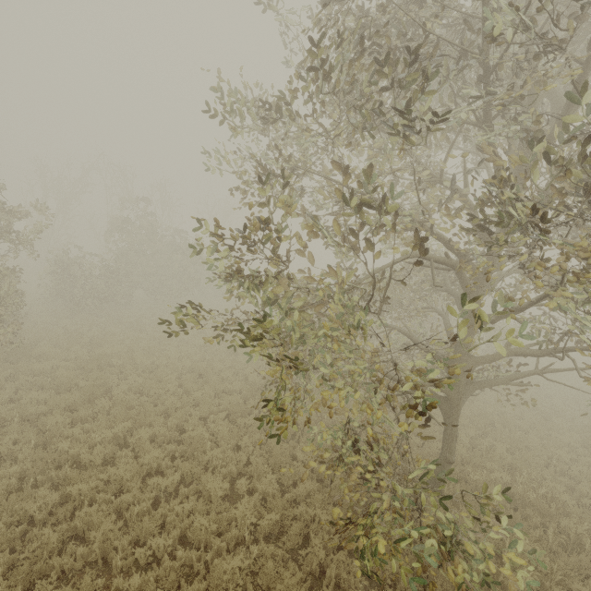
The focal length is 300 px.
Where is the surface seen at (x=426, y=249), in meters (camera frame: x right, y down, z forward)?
(1.87, -0.65, 4.22)

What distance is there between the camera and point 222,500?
748cm

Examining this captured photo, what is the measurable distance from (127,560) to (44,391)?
7650mm

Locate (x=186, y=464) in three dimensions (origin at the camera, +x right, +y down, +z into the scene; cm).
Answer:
(-285, 443, 777)

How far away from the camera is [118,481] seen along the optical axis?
729cm

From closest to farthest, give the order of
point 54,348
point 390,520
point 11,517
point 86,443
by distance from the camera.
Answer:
point 390,520, point 11,517, point 86,443, point 54,348

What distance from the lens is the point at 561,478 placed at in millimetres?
10070

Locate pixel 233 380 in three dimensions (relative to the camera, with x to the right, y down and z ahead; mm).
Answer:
(-2856, 3914, 13539)

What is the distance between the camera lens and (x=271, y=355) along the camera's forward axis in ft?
13.7

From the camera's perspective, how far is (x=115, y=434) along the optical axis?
29.2 feet

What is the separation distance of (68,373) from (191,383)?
14.9 ft

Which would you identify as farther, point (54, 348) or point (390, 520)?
point (54, 348)

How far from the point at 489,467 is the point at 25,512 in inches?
509

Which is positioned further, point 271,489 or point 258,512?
point 271,489

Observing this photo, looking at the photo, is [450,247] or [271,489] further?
[271,489]

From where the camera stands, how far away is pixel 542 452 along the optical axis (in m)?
11.4

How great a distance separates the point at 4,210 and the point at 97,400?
7.81 m

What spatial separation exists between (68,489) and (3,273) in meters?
8.85

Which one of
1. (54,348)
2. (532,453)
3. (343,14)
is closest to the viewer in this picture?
(343,14)

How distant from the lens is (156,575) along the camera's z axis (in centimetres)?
564

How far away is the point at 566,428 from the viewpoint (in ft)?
44.7

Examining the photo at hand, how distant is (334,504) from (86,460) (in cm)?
659

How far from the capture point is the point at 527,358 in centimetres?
2420
